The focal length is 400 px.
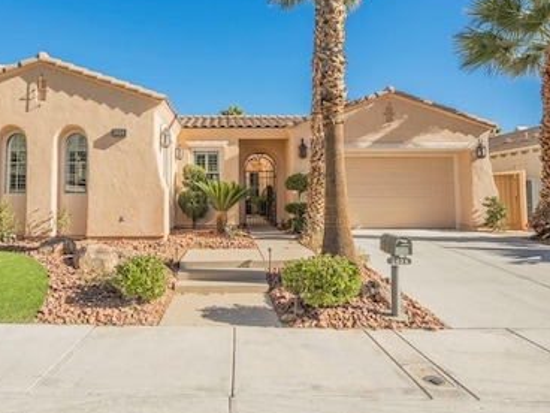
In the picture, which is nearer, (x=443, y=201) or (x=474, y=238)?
(x=474, y=238)

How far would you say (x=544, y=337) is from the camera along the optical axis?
6.23 meters

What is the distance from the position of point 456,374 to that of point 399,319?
68.3 inches

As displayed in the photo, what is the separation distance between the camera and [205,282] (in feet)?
25.7

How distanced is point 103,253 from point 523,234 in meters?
14.5

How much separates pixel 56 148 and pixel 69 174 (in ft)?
2.80

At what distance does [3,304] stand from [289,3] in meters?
12.2

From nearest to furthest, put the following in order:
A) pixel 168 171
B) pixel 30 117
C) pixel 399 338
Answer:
pixel 399 338 → pixel 30 117 → pixel 168 171

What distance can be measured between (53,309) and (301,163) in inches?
392

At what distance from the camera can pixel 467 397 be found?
4.38 meters

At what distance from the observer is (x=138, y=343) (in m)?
5.29

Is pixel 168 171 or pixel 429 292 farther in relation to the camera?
pixel 168 171

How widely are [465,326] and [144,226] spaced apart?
8.18 meters

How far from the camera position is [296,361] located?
4978 millimetres

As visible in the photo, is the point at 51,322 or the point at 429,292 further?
the point at 429,292

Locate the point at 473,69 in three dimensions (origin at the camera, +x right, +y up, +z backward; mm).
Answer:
(6674, 4756, -14300)

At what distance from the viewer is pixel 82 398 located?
3855 millimetres

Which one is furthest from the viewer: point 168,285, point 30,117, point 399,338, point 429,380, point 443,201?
point 443,201

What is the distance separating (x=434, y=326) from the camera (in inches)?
254

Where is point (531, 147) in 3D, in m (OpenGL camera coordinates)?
(12.48, 3.04, -21.26)

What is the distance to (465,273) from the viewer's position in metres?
9.50

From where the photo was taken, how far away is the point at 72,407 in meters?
3.70

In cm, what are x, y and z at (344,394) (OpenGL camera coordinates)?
(66, -187, -427)
